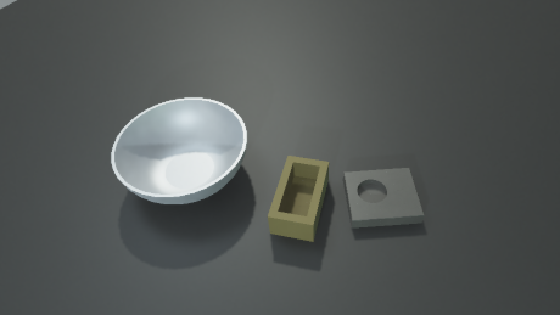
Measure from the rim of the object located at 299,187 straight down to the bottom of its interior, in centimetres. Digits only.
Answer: 2.2
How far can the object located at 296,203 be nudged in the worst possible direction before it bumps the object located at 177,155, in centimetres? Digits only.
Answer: 4.1
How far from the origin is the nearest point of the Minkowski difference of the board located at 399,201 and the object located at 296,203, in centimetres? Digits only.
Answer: 1.5
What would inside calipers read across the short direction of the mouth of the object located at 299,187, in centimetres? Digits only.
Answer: 2.7
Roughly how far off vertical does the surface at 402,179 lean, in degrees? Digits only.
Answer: 90
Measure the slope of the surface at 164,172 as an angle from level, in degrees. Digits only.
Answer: 3
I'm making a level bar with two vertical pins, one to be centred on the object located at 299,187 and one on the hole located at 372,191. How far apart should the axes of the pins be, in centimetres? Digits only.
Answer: 7.1
